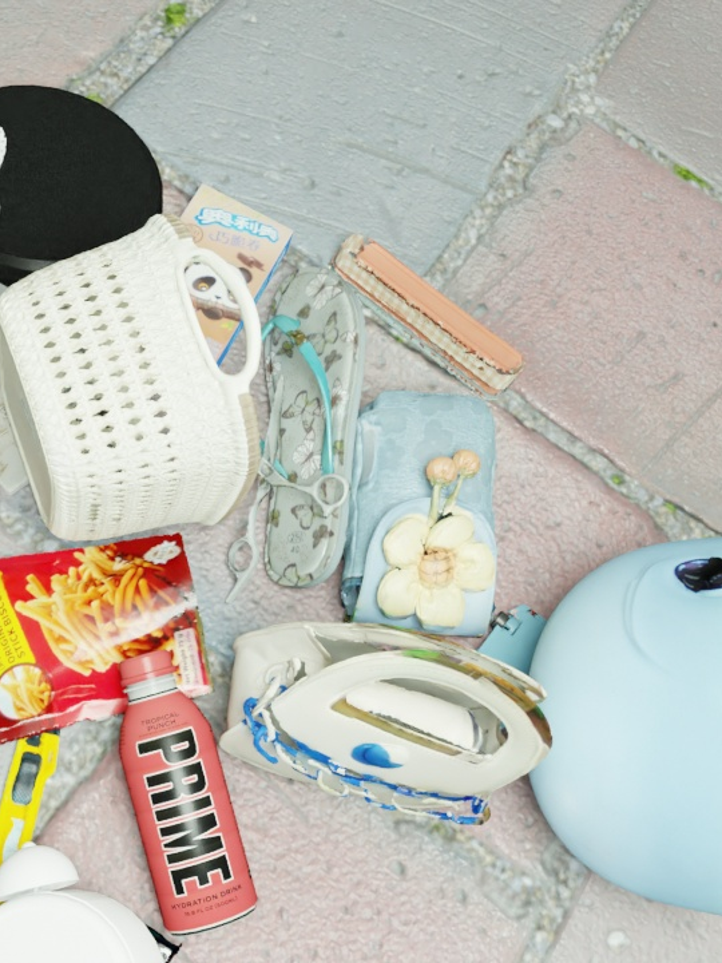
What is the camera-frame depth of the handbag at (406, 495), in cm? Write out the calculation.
Edge pixels: (439, 393), (412, 629)
True span across the view ≈ 17.5 cm
Span in the image = √((439 - 412)² + (629 - 393)²) = 238 px
Focal length ≈ 1230 px
Distance from the camera = focal length × true span / span in the image = 1230 × 17.5 / 238 = 90.4 cm
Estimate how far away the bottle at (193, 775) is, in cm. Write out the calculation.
Edge pixels: (143, 653), (215, 926)
True span across the view ≈ 18.4 cm
Span in the image = √((215 - 143)² + (926 - 653)²) = 282 px
Distance from the camera = focal length × true span / span in the image = 1230 × 18.4 / 282 = 80.3 cm
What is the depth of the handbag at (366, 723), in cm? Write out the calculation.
Edge pixels: (230, 683), (547, 753)
True span across the view ≈ 20.7 cm
Span in the image = √((547 - 230)² + (753 - 683)²) = 325 px
Distance from the camera = focal length × true span / span in the image = 1230 × 20.7 / 325 = 78.3 cm
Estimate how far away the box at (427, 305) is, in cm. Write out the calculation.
Edge pixels: (339, 248), (512, 381)
True span across the view ≈ 18.1 cm
Span in the image = √((512 - 339)² + (381 - 248)²) = 218 px
Distance from the camera = focal length × true span / span in the image = 1230 × 18.1 / 218 = 102.1 cm
